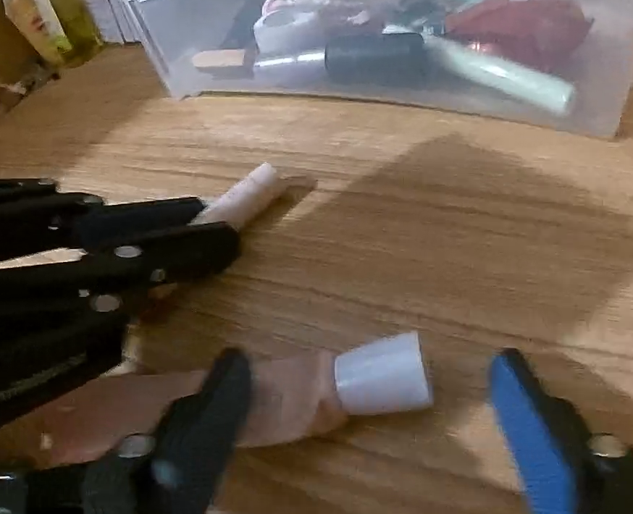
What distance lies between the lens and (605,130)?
0.157 metres

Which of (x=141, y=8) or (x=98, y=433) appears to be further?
(x=141, y=8)

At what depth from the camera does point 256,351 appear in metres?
0.148

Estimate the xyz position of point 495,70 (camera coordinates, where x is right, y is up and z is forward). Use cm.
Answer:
(7.2, 7.7, 16.1)

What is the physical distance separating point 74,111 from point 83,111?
1.5cm

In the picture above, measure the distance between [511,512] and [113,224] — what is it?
0.158 meters

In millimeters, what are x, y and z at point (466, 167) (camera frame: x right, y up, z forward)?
(60, 36, 170)

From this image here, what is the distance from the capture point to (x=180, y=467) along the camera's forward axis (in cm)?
7.3

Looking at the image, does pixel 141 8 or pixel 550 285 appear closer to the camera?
pixel 550 285

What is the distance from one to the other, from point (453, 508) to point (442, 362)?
0.146ft

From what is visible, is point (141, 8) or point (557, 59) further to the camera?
point (141, 8)

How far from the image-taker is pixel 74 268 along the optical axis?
114 millimetres

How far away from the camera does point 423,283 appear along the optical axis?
5.72 inches

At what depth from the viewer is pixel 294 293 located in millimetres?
157

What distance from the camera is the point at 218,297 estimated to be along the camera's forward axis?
165 millimetres

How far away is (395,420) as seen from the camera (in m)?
0.121

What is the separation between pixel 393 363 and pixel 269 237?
3.24 inches
